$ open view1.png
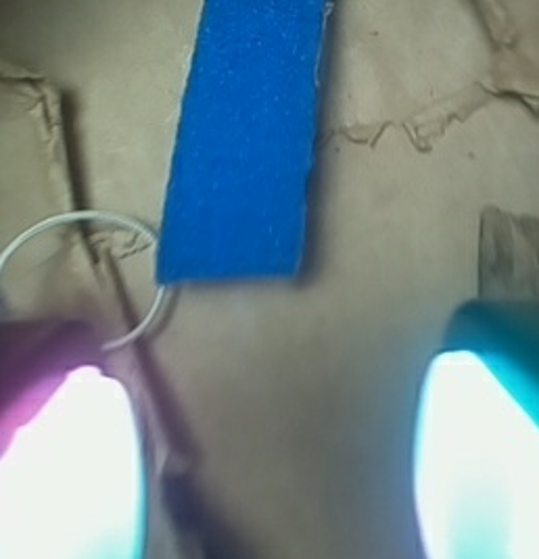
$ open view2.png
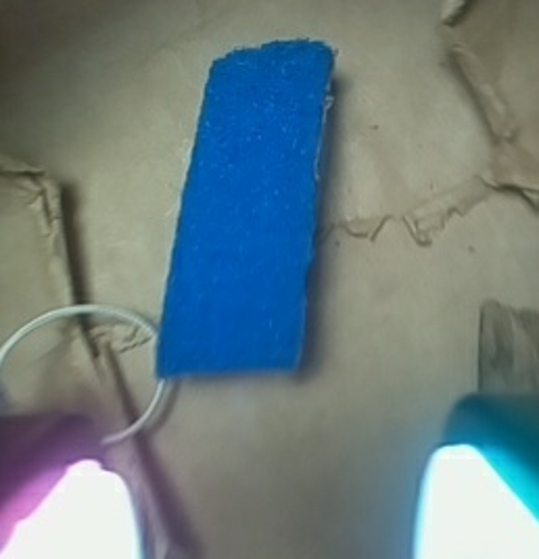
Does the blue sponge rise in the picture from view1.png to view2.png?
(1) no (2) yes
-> 1
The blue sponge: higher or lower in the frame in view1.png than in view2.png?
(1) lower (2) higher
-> 2
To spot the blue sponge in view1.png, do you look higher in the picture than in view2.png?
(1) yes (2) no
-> 1
